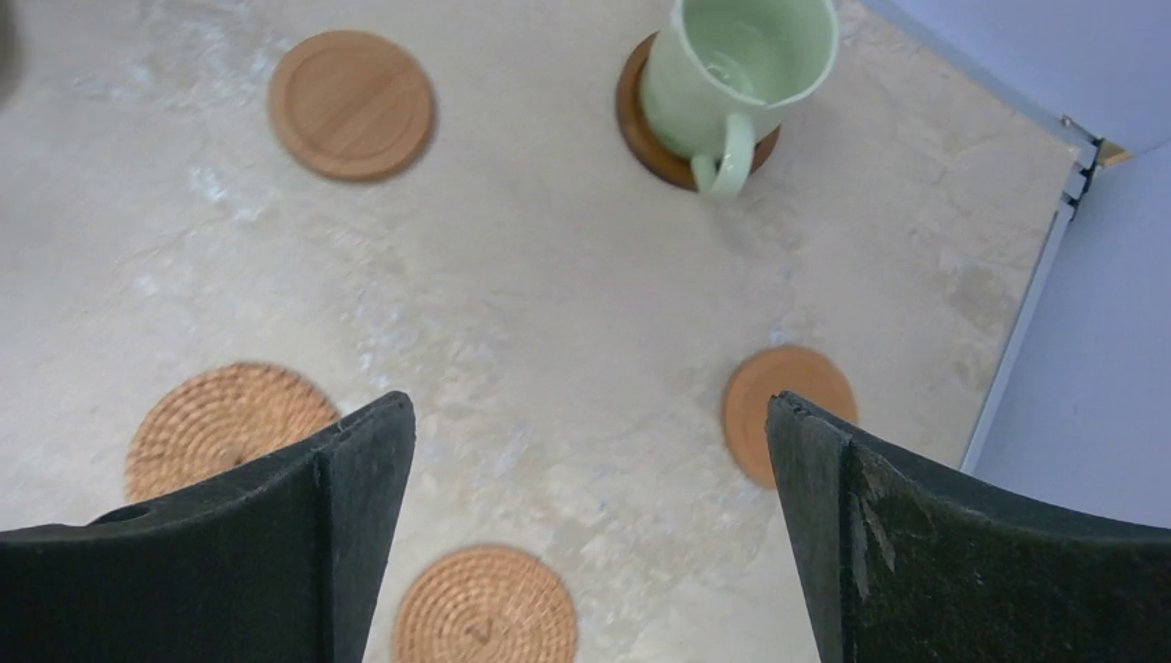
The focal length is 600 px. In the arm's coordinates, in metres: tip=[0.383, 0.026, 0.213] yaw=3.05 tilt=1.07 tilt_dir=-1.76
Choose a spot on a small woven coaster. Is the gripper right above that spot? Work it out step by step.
Small woven coaster: pixel (485, 608)
Going straight down, the gripper lands at: (530, 423)
Error right in the image ~ -0.024 m
Error up in the image ~ -0.102 m
Image right, in the arm's axes = (cos(yaw), sin(yaw)) = (cos(3.05), sin(3.05)) = (-0.996, 0.091)
Image up, in the arm's axes = (-sin(yaw), cos(yaw)) = (-0.091, -0.996)
Move = error right * image right + error up * image up = -0.024 * (-0.996, 0.091) + (-0.102) * (-0.091, -0.996) = (0.033, 0.099) m
New position = tip + move = (0.383, 0.026) + (0.033, 0.099) = (0.416, 0.125) m
Distance to move = sqrt(0.033**2 + 0.099**2) = 0.104 m
Lined up (within 0.02 m)? 0.104 >= 0.02, so no
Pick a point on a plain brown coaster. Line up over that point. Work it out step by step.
Plain brown coaster: pixel (351, 102)
Going straight down, the gripper lands at: (530, 423)
Error right in the image ~ -0.108 m
Error up in the image ~ 0.182 m
Image right, in the arm's axes = (cos(yaw), sin(yaw)) = (cos(3.05), sin(3.05)) = (-0.996, 0.091)
Image up, in the arm's axes = (-sin(yaw), cos(yaw)) = (-0.091, -0.996)
Move = error right * image right + error up * image up = -0.108 * (-0.996, 0.091) + 0.182 * (-0.091, -0.996) = (0.091, -0.191) m
New position = tip + move = (0.383, 0.026) + (0.091, -0.191) = (0.474, -0.165) m
Distance to move = sqrt(0.091**2 + (-0.191)**2) = 0.212 m
Lined up before the move (within 0.02 m)? 0.212 >= 0.02, so no
